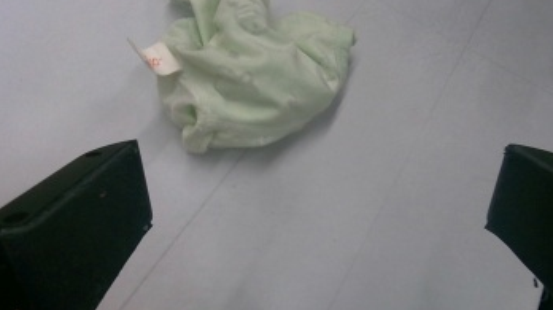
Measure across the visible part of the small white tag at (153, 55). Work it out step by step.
Physical span ≈ 1.6 cm
Opposite edges: (144, 63), (166, 46)
Span in the image = √((166 - 144)² + (63 - 46)²) = 28 px
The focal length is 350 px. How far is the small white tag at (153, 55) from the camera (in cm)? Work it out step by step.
Distance = focal length × physical span / span in the image = 350 × 1.6 / 28 = 20.0 cm
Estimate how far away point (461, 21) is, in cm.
29.7
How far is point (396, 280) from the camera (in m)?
0.20
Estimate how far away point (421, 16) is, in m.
0.29
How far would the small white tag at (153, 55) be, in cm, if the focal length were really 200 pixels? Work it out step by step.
Distance = focal length × physical span / span in the image = 200 × 1.6 / 28 = 11.4 cm
